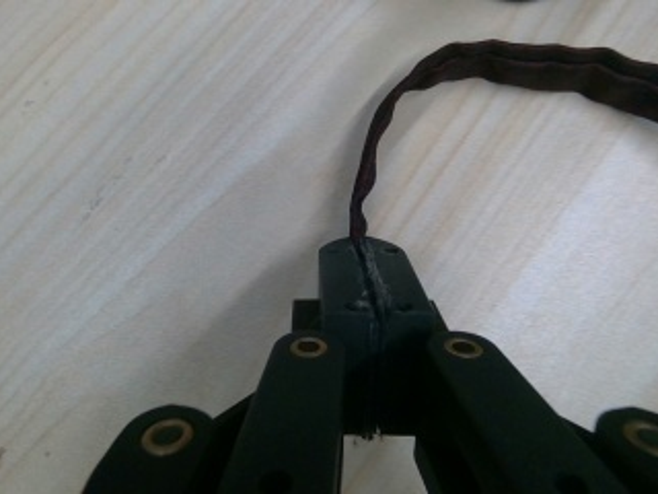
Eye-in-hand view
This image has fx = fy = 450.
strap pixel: (502, 62)
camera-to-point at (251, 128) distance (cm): 11.7
